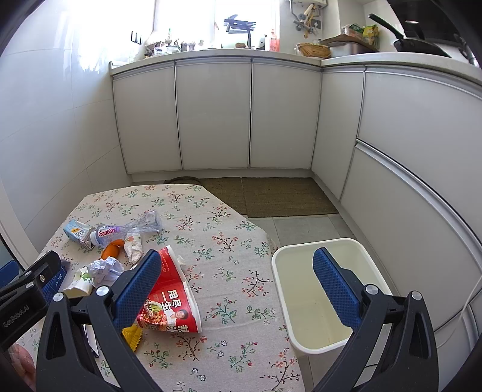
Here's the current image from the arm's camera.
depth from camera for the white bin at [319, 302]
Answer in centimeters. 38.7 cm
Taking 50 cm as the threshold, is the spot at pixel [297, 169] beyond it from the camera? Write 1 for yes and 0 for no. 1
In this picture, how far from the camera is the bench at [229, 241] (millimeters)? 378 mm
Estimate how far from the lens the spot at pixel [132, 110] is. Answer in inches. 33.5 in
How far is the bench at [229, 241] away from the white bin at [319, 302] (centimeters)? 28.4 cm
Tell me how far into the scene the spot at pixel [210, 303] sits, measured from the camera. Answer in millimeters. 259 mm
